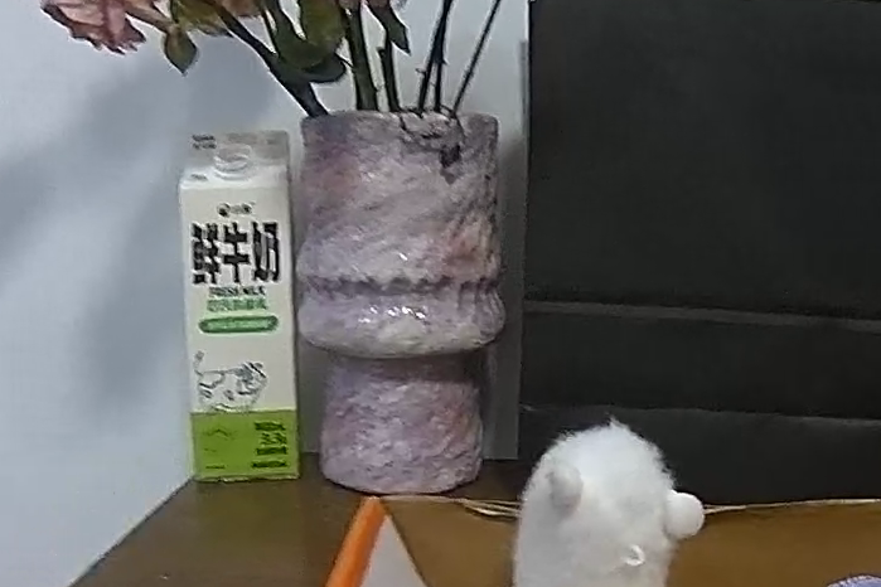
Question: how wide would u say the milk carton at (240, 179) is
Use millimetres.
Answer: Around 72 millimetres

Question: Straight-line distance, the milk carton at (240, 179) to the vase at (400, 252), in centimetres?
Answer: Around 12.7 centimetres

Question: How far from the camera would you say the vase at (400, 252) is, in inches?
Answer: Around 21.9 inches

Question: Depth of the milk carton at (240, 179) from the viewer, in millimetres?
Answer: Around 592 millimetres

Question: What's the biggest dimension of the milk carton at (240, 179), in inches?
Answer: Around 9.1 inches

